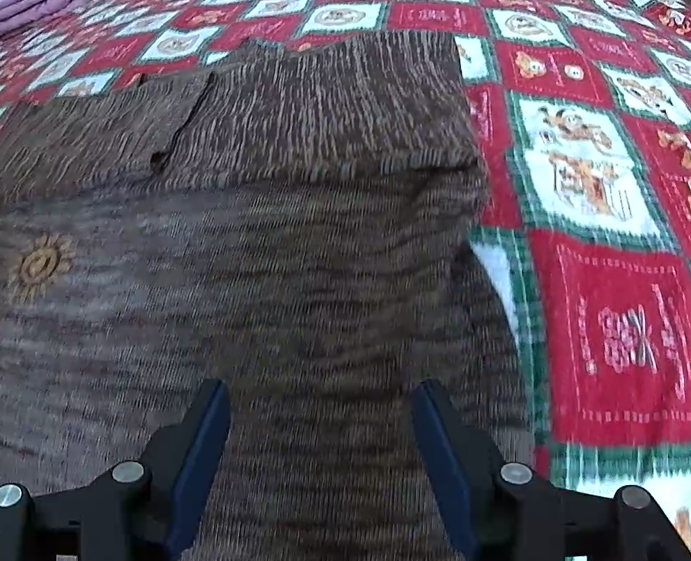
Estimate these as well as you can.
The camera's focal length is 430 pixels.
Query: Depth estimate for pixel (557, 462), please. In cm, please.
Result: 12
Query: Report the depth value at pixel (170, 287). In cm, please.
Result: 18
Query: Estimate how far from the lens pixel (620, 236) is. In cm, please.
Result: 18
Query: How far apart, point to point, are pixel (170, 287) and pixel (609, 253)? In cm, please.
Result: 21
Query: Is pixel (517, 143) or is pixel (399, 481) the farther one from the camera?
Result: pixel (517, 143)
Query: How far off is pixel (609, 253) from whoever took this picture? In cm, please.
Result: 18
Query: How far off is pixel (212, 353) from whoever took this picture? In cm, please.
Result: 16
Query: how far apart pixel (517, 143) and pixel (399, 481)
In cm, please.
Result: 20
